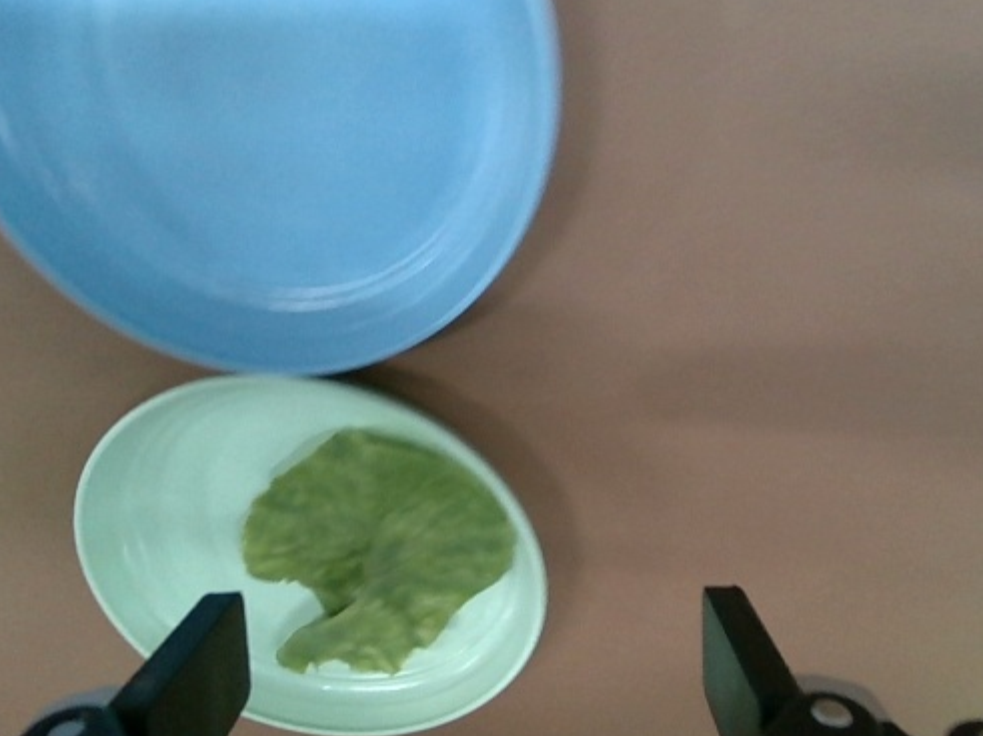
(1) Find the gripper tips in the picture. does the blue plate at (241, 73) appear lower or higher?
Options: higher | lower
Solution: higher
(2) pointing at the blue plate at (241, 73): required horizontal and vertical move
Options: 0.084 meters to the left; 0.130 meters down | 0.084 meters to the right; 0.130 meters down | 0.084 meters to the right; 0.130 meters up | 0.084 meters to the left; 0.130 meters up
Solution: 0.084 meters to the left; 0.130 meters up
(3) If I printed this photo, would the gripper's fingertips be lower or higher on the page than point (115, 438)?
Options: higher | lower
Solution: lower
